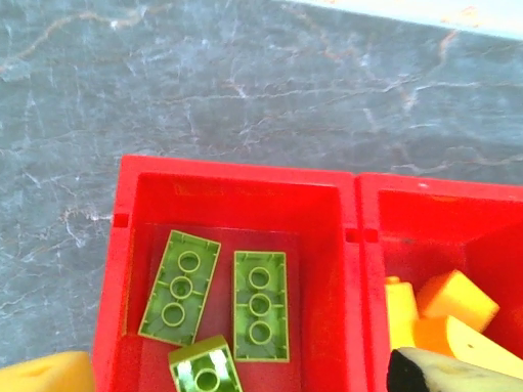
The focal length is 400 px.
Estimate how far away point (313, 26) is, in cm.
34.0
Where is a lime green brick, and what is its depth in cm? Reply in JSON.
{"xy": [203, 369], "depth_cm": 20.7}
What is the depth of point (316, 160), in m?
0.299
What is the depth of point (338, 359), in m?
0.188
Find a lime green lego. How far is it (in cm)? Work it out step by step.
Position in the image: (182, 281)
Edge pixels: (164, 341), (196, 236)
Apparent span = √((196 - 164)² + (341 - 236)²) = 110 px
Actual span ≈ 6.2 cm
Distance = focal length · actual span / apparent span = 400 · 6.2 / 110 = 22.5 cm
